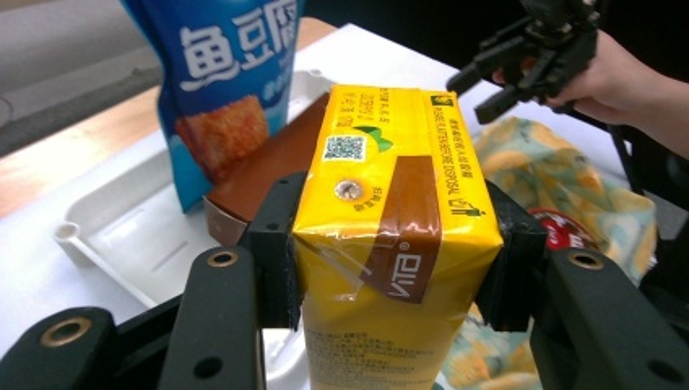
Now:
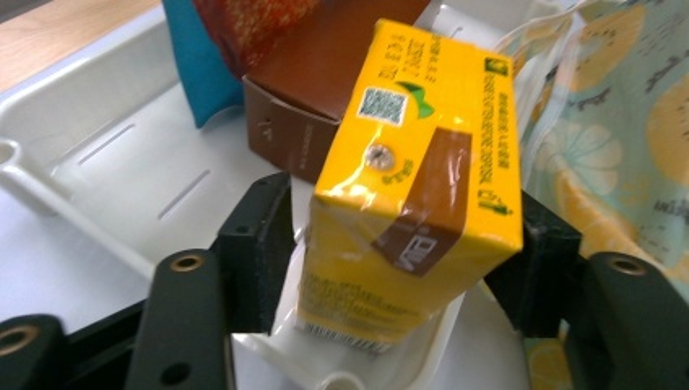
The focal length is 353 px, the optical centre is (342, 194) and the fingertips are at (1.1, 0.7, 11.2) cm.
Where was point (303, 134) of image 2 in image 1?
[236, 231]
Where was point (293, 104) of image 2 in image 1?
[231, 215]
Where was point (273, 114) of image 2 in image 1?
[220, 218]
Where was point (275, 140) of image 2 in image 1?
[222, 233]
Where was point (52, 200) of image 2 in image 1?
[94, 257]
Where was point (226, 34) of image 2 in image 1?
[205, 160]
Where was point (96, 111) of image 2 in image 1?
[120, 201]
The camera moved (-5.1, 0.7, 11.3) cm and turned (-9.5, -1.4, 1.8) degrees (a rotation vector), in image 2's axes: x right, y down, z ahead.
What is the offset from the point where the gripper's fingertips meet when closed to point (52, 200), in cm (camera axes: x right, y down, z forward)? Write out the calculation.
In image 1: (94, 257)
Lens distortion: small
Corrected for the turn = (94, 257) rotated by (9.5, 1.4, -1.8) degrees = (112, 205)
Parallax in x = 112 - 52 = 60 px
Pixels from centre = 112 - 342 = -230 px
Depth = (focal length * move right - pixels from centre * move ahead) / parallax = (353 * (-5.1) - (-230) * 11.3) / 60 = (-1800.3 - (-2599)) / 60 = 798.7 / 60 = 13.3 cm
Right of the camera ≈ -11.1 cm
Down from the camera ≈ 0.3 cm
Offset = (right, down, depth) - fingertips = (-11.1, 0.3, 13.3) - (1.1, 0.7, 11.2) = (-12.2, -0.4, 2.1) cm
Between the fingers? no
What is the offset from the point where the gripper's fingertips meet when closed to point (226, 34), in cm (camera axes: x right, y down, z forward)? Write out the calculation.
In image 1: (205, 160)
Lens distortion: small
Corrected for the turn = (205, 160) rotated by (9.5, 1.4, -1.8) degrees = (209, 104)
Parallax in y = 104 - 34 = 70 px
Pixels from centre = 104 - 194 = -90 px
Depth = (focal length * move down - pixels from centre * move ahead) / parallax = (353 * 0.7 - (-90) * 11.3) / 70 = (247.1 - (-1017)) / 70 = 1264.1 / 70 = 18.1 cm
Right of the camera = (x - centre x) * depth / focal length = (226 - 342) * 18.1 / 353 = -5.9 cm
Down from the camera = (y - centre y) * depth / focal length = (34 - 194) * 18.1 / 353 = -8.2 cm
Offset = (right, down, depth) - fingertips = (-5.9, -8.2, 18.1) - (1.1, 0.7, 11.2) = (-7.0, -8.9, 6.9) cm
Between the fingers? no
